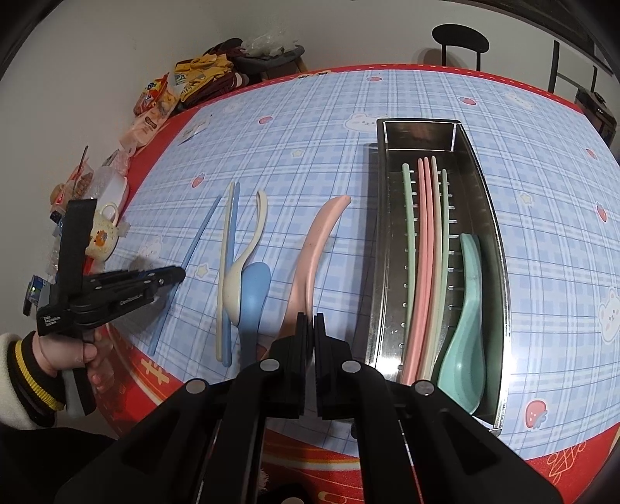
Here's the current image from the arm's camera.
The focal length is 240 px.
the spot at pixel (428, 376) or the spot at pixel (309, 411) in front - The spot at pixel (428, 376).
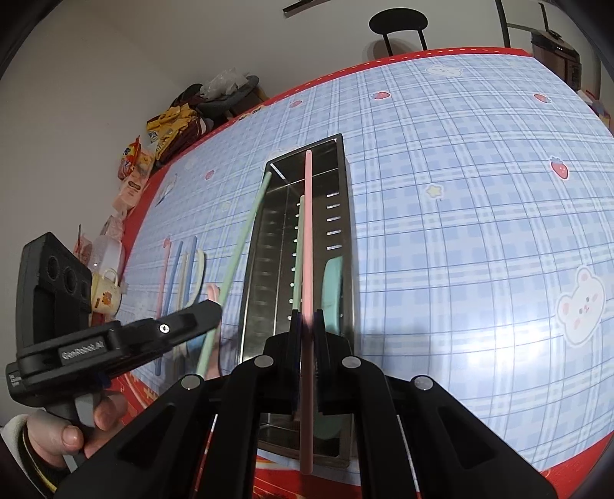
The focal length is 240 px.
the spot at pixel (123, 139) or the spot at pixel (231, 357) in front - The spot at pixel (231, 357).
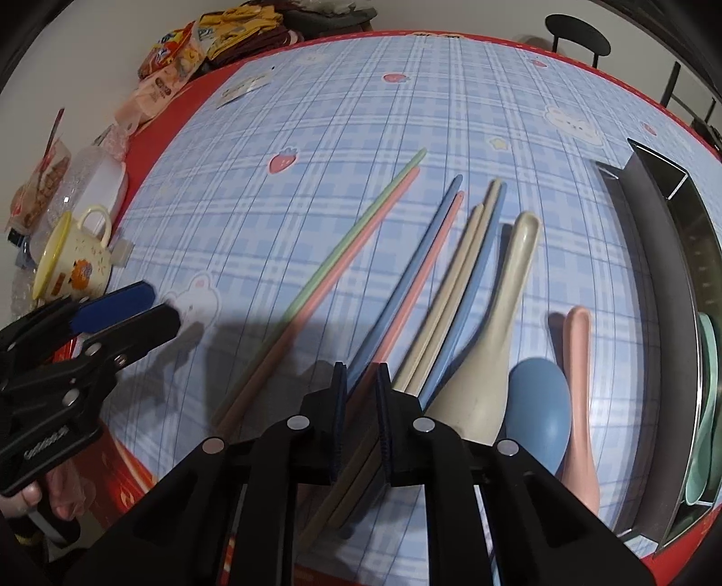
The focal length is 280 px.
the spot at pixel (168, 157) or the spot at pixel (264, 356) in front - The spot at pixel (264, 356).
